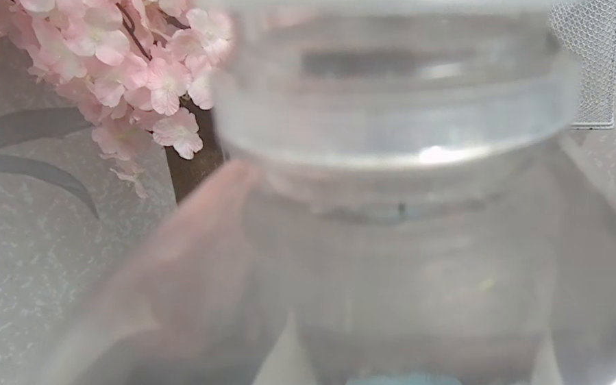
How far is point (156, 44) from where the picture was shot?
0.424m

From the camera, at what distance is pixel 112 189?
2.383 ft

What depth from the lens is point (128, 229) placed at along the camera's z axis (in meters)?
0.744

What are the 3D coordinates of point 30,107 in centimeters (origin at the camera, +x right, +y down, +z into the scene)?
(-31.1, -8.9, 64.3)

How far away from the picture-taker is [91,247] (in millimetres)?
698

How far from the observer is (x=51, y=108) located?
66.1cm

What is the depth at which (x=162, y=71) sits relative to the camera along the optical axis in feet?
1.361

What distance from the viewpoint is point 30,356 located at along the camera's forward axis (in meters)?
0.633

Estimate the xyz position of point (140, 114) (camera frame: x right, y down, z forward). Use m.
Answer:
(-0.133, -0.059, 0.438)

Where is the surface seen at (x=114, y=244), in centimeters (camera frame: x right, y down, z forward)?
(-25.8, 7.2, 72.6)

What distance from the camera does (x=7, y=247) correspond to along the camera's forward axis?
61.9 cm

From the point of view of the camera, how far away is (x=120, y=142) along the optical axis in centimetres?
48.6
